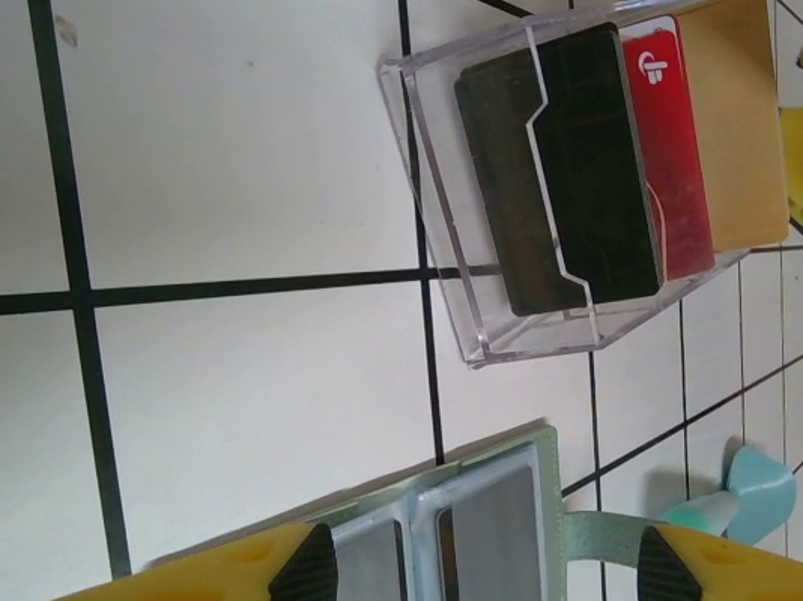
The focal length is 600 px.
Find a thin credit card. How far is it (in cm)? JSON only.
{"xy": [650, 42], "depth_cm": 19.6}
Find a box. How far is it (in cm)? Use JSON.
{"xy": [519, 302], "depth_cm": 22.1}
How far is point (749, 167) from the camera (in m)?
0.225
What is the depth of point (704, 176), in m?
0.225
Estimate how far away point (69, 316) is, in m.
0.125
